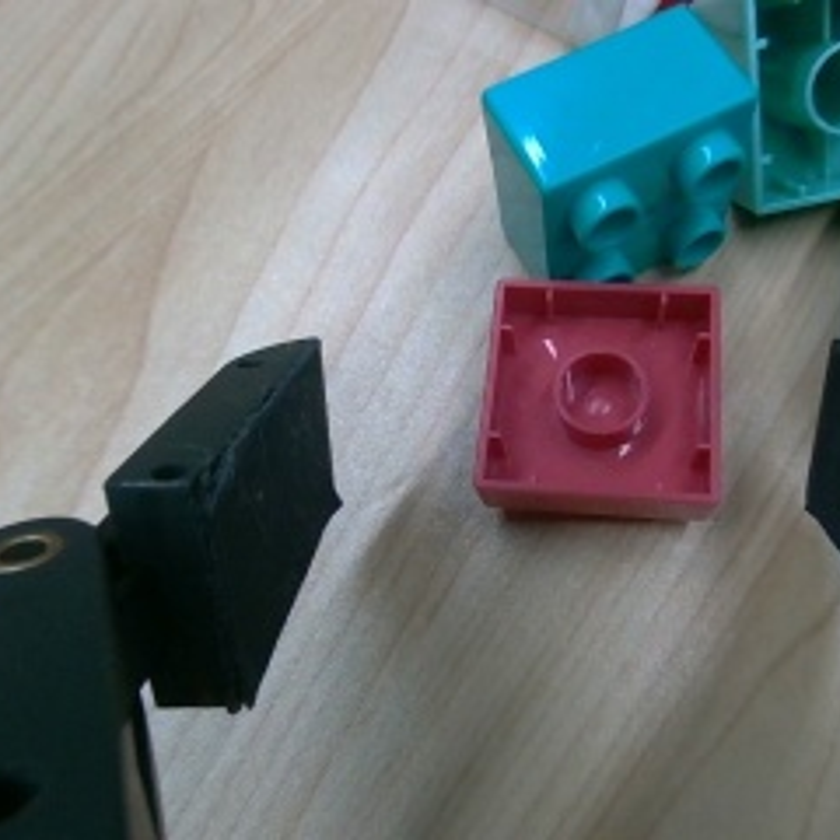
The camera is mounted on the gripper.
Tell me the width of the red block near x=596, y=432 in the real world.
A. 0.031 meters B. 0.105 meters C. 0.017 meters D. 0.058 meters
A.
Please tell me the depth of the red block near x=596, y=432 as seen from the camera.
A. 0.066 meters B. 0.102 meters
B.
